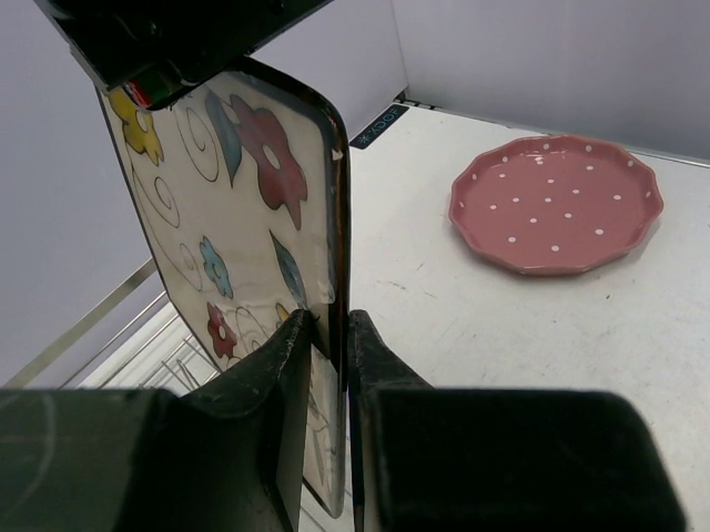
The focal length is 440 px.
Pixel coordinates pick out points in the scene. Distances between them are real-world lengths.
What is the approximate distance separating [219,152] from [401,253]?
0.34 metres

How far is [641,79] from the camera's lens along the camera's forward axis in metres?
0.47

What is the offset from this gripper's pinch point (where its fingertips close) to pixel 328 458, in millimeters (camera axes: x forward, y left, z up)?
(27, 2, -60)

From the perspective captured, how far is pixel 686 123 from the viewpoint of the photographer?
18.27 inches

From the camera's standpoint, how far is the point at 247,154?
0.440 feet

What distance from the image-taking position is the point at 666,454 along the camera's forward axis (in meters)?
0.30

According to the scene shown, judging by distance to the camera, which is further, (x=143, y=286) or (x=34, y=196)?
(x=143, y=286)

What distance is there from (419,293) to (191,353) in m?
0.25

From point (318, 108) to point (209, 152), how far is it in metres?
0.07

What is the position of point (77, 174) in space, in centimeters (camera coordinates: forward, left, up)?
(41.1, 25.7, 9.1)

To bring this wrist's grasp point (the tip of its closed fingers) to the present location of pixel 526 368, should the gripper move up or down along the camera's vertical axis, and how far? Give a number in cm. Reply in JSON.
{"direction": "down", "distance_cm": 6.5}

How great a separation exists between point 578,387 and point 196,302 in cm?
29.3

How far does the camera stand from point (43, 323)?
17.47 inches

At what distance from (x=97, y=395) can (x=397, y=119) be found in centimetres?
65.9

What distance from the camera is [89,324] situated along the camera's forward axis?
0.39 m

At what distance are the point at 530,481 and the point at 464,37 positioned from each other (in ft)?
2.11

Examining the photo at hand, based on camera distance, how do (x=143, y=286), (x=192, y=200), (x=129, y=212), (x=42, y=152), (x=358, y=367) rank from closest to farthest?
(x=358, y=367) < (x=192, y=200) < (x=42, y=152) < (x=129, y=212) < (x=143, y=286)

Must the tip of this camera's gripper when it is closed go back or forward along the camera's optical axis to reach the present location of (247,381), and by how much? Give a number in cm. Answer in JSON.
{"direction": "back", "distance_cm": 6.6}

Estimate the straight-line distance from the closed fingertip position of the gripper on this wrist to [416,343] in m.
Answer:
0.27

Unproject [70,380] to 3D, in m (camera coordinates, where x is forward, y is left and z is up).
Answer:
(0.494, 0.317, -0.127)

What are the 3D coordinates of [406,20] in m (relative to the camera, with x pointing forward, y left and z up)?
(0.609, -0.084, 0.353)

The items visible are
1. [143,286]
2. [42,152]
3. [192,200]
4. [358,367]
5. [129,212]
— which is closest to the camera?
[358,367]

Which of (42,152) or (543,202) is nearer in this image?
(42,152)

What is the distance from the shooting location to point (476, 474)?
0.03 meters

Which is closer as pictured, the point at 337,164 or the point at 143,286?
the point at 337,164

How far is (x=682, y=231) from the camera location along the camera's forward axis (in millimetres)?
398

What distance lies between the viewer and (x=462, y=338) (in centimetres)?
39.4
